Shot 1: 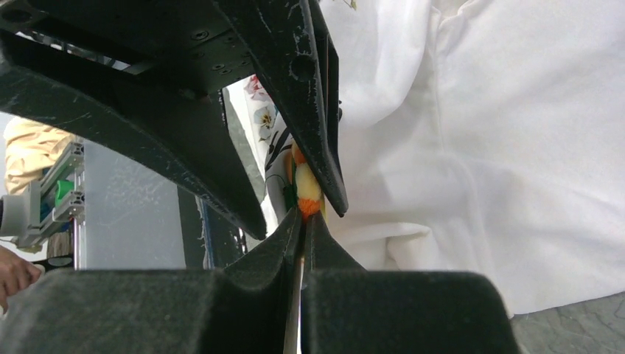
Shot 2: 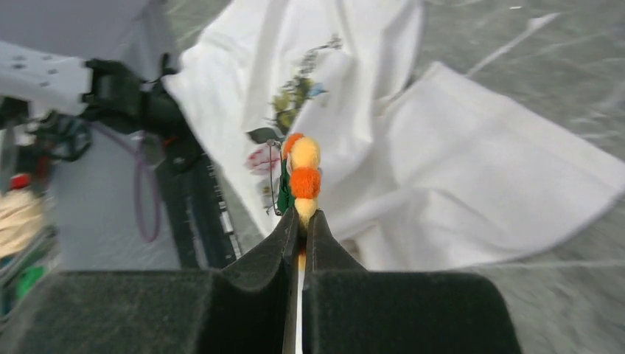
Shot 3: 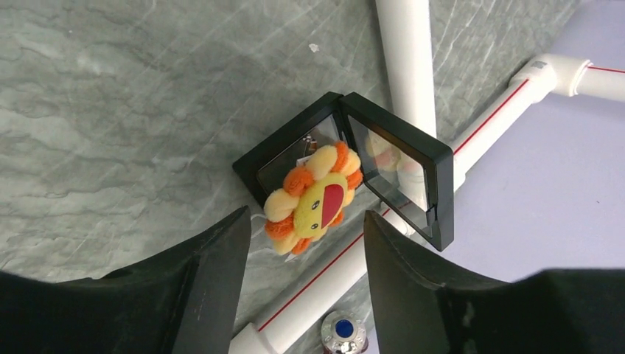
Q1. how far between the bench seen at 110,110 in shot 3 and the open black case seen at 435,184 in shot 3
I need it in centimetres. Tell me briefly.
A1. ~12.8 cm

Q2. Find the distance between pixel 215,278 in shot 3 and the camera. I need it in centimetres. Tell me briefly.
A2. Its depth is about 9.8 cm.

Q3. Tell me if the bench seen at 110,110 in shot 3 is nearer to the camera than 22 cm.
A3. yep

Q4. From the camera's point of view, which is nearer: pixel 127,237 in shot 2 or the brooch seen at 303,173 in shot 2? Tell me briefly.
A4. The brooch seen at 303,173 in shot 2, it seems.

